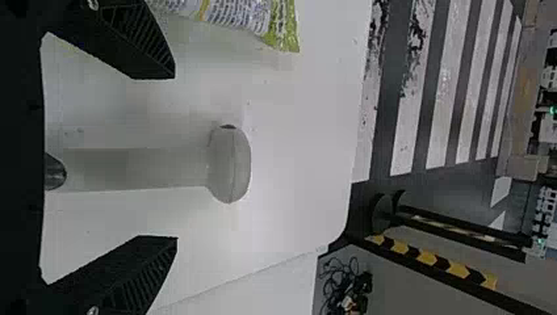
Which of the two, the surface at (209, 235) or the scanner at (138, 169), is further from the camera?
The surface at (209, 235), I'd say.
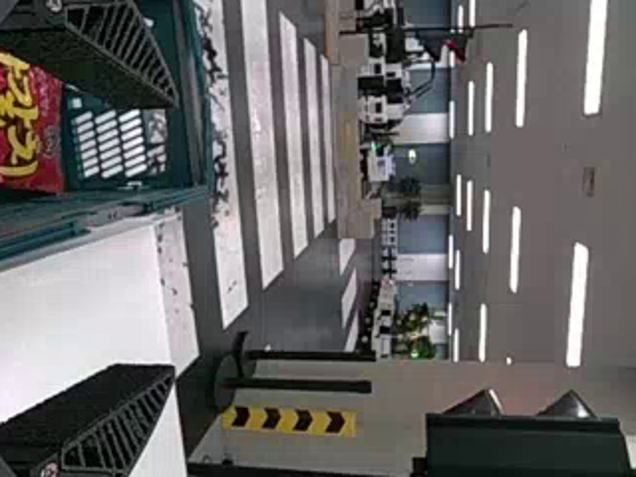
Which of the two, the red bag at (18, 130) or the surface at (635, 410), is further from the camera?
The surface at (635, 410), I'd say.
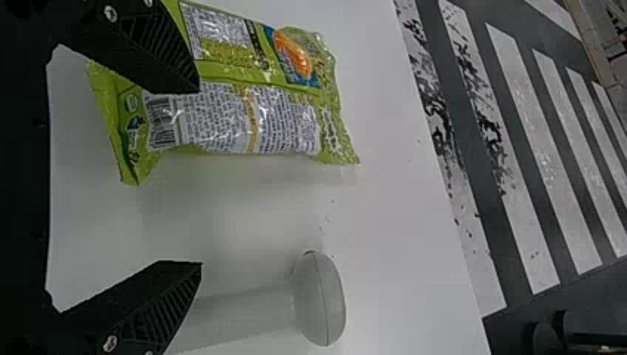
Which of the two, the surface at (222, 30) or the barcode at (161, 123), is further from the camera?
The surface at (222, 30), I'd say.
